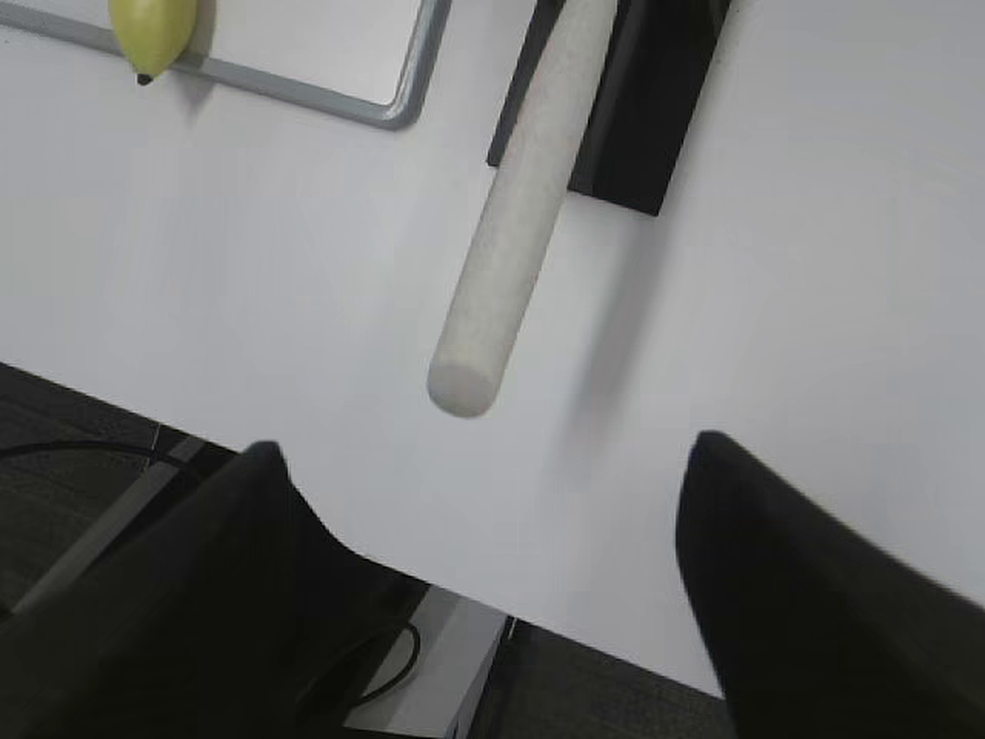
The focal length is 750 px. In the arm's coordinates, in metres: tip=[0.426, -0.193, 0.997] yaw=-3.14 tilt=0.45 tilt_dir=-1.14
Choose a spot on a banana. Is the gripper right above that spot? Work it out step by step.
Banana: at (151, 30)
Spot straight below the gripper: (575, 389)
Gap right in the picture ≈ -0.172 m
Gap up in the picture ≈ 0.151 m
Picture right, in the arm's axes = (cos(yaw), sin(yaw)) = (cos(-3.14), sin(-3.14)) = (-1.000, -0.002)
Picture up, in the arm's axes = (-sin(yaw), cos(yaw)) = (0.002, -1.000)
Move = gap right × picture right + gap up × picture up = -0.172 × (-1.000, -0.002) + 0.151 × (0.002, -1.000) = (0.172, -0.151) m
New position = tip + move = (0.426, -0.193) + (0.172, -0.151) = (0.598, -0.344) m
Length of the move = √(0.172² + (-0.151)²) = 0.229 m
Lined up (within 0.02 m)? 0.229 ≥ 0.02, so no
